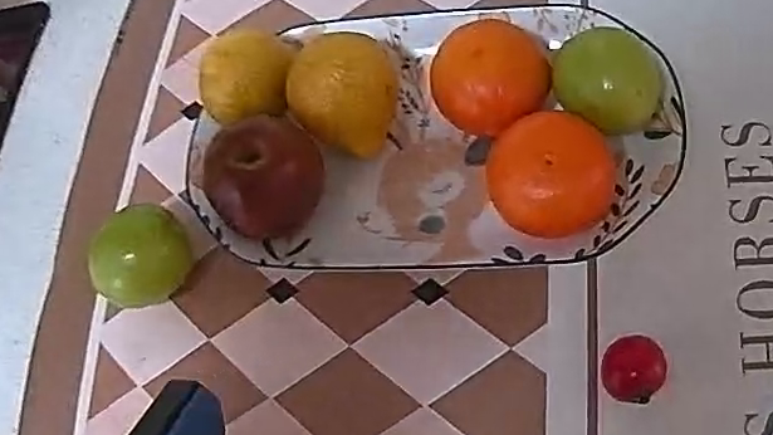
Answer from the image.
Question: To separate the dark red apple seen at (262, 175) from the green apple seen at (607, 78) by inserting the gripper between them, on which side of the dark red apple seen at (262, 175) does it enter in the image, right or left? Answer in JSON.
Answer: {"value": "right"}

Question: If someone said the dark red apple seen at (262, 175) is to the right of the green apple seen at (607, 78) in this photo, would they be right? Answer in JSON.
Answer: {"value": "no"}

